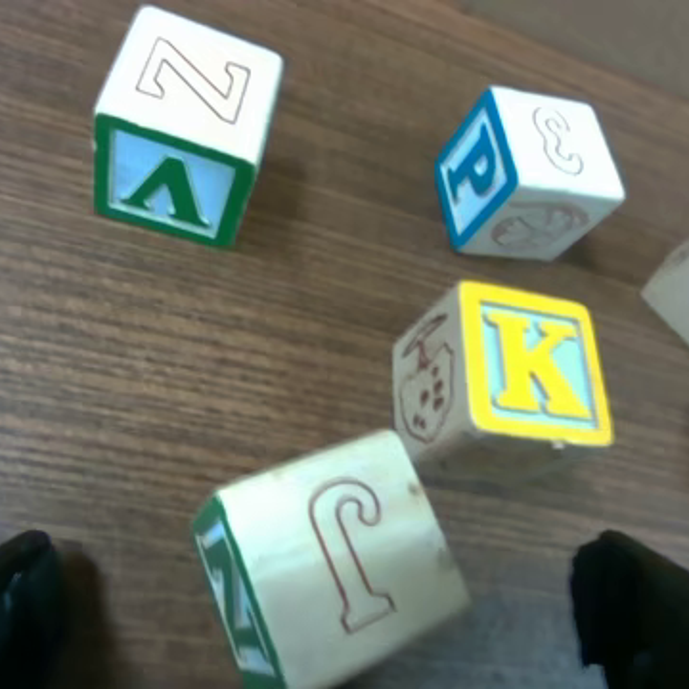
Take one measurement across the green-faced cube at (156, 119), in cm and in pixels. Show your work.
Physical span ~ 2.9 cm
Opposite edges: (98, 103), (262, 150)
Apparent span = sqrt((262 - 98)**2 + (150 - 103)**2) = 171 px
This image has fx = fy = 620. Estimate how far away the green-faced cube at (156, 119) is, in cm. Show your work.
Distance from the camera = focal length * physical span / apparent span = 620 * 2.9 / 171 = 10.5 cm
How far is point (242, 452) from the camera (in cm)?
12.0
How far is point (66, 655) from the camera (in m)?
0.097
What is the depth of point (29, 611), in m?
0.087
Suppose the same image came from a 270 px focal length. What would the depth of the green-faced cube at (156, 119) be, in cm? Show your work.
Distance from the camera = focal length * physical span / apparent span = 270 * 2.9 / 171 = 4.6 cm
